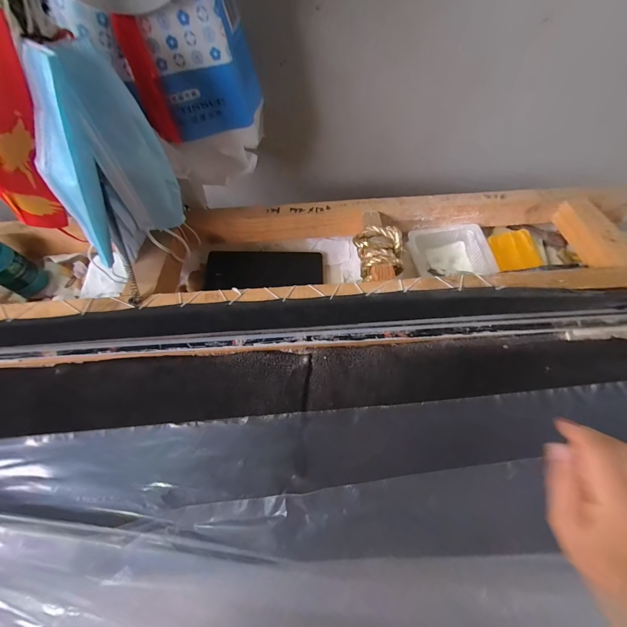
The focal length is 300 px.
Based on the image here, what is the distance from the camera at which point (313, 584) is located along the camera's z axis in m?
0.28

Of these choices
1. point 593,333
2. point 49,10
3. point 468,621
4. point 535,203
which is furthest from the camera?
point 535,203

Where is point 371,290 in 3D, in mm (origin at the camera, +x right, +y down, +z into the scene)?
(61, -24, 314)

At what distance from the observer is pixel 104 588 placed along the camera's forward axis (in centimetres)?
27.9

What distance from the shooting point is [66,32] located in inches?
9.37

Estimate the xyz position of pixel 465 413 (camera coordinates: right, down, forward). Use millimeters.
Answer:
(174, 114, 340)

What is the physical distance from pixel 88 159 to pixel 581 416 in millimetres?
552

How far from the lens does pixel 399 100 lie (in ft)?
1.64

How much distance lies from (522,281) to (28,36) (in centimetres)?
46.7

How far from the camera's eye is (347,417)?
0.34 m

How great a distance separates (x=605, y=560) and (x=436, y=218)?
0.37 meters

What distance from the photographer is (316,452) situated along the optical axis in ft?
1.07

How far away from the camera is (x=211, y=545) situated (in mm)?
292

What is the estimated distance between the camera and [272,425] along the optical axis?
33.8 cm

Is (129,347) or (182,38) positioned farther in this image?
(129,347)

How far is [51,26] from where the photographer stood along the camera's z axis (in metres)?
0.23

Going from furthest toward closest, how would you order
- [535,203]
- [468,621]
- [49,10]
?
[535,203]
[468,621]
[49,10]

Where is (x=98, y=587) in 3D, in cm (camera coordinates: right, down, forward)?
(-20.1, 25.6, 27.9)

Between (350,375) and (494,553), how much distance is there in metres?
0.22

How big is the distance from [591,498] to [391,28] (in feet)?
2.00

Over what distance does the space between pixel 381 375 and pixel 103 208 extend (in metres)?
0.34

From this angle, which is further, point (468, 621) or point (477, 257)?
point (477, 257)

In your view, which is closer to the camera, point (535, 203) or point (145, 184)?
point (145, 184)
